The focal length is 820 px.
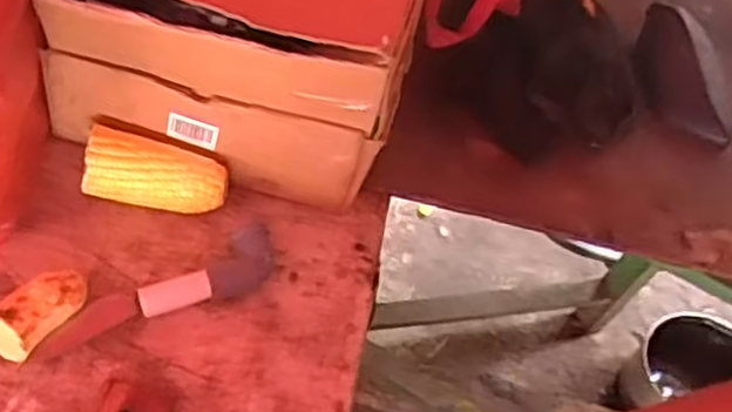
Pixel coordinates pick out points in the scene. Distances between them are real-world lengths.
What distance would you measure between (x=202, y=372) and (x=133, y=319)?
0.064 metres

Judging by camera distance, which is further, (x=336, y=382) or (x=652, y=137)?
(x=652, y=137)

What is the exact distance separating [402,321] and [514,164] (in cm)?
72.1

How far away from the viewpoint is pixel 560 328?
1579 millimetres

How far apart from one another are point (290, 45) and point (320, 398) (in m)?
0.248

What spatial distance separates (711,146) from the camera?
31.60 inches

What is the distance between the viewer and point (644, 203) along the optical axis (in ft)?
2.479

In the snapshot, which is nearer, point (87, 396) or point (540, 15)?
point (87, 396)

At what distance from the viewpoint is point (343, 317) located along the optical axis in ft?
2.069

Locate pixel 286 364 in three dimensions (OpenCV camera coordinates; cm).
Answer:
(-5.9, 11.6, 59.8)

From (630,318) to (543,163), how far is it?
976 millimetres

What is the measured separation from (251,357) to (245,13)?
24.4cm

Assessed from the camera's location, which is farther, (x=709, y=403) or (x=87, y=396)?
(x=87, y=396)

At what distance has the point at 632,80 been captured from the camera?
0.804 metres

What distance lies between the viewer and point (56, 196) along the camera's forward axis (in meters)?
0.636

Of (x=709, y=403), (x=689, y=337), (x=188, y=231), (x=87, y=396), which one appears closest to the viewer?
(x=709, y=403)

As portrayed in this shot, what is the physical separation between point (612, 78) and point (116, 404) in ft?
1.737

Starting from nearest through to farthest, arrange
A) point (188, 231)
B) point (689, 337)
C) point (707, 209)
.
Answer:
1. point (188, 231)
2. point (707, 209)
3. point (689, 337)

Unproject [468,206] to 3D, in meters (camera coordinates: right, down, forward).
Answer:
(0.083, 0.001, 0.726)

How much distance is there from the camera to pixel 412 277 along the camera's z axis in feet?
5.354

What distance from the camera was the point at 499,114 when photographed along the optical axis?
0.766 metres

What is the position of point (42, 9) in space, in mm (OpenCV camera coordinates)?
(-230, -140, 559)

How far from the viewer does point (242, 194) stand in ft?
2.226
